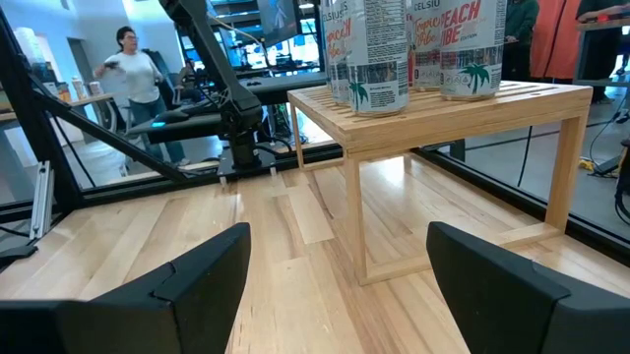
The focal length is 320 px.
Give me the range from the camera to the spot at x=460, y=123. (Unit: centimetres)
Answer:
Approx. 28.9 cm
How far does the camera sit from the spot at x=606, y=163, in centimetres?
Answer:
Approx. 235.1 cm
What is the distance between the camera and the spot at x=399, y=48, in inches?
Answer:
Approx. 10.9 in
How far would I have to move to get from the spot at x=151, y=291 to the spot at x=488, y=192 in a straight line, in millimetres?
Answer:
Approx. 520 mm
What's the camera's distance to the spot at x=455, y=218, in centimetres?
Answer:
Approx. 43.0 cm
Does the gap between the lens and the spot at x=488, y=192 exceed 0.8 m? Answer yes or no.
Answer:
No
